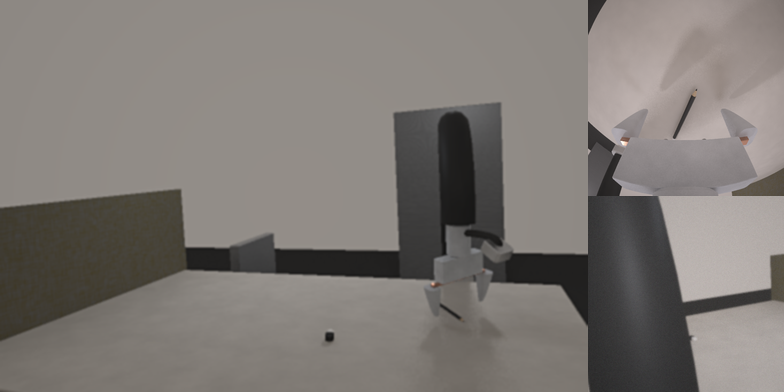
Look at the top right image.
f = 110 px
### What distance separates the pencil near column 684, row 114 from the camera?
17.3 cm

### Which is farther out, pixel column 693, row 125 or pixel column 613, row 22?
Pixel column 693, row 125

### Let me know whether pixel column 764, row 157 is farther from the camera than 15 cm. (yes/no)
Yes

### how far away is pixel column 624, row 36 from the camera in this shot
11.7 cm

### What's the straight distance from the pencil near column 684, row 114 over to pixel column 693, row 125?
3.7 cm

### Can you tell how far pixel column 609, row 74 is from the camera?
15.0 cm

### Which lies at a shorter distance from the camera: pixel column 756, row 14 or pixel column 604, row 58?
Pixel column 756, row 14

